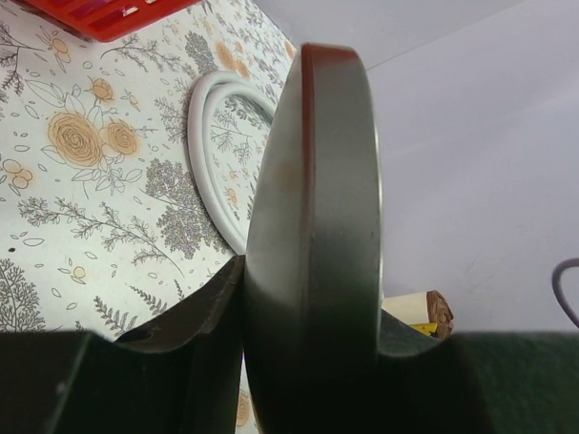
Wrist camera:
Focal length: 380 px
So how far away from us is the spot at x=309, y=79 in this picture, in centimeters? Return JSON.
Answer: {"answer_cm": 8.1}
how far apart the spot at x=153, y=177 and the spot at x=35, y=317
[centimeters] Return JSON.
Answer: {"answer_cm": 14.2}
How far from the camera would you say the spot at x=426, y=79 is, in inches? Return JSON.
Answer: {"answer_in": 35.7}
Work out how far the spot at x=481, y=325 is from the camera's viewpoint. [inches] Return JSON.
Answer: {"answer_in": 31.8}
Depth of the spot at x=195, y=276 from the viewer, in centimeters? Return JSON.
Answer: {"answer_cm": 32.2}
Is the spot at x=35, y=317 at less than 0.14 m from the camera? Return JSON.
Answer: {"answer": false}
